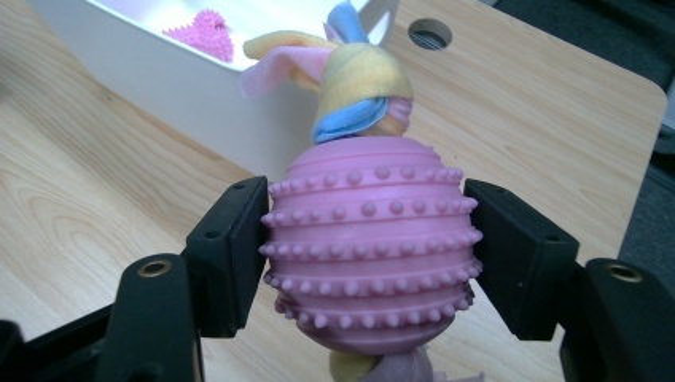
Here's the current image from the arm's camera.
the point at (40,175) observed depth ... 30 cm.
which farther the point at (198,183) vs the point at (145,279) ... The point at (198,183).
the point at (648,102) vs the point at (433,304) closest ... The point at (433,304).
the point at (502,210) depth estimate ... 8 cm.
